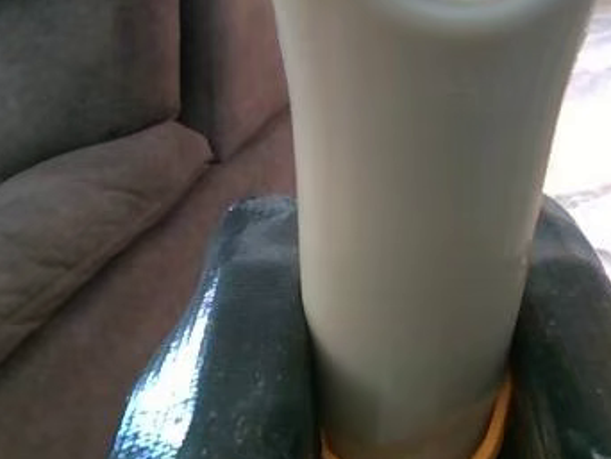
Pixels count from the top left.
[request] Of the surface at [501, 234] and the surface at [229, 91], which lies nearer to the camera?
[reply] surface at [501, 234]
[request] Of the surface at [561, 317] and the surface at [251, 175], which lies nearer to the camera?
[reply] surface at [561, 317]
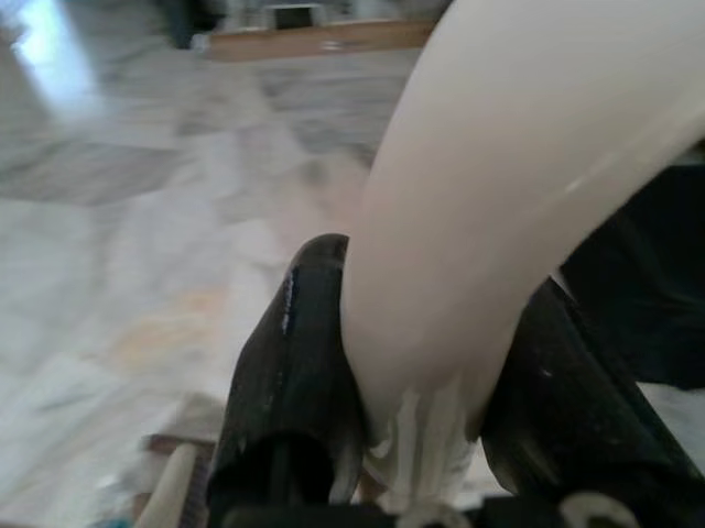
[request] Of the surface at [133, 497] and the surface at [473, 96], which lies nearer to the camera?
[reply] surface at [473, 96]
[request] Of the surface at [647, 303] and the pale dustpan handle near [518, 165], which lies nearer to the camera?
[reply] pale dustpan handle near [518, 165]
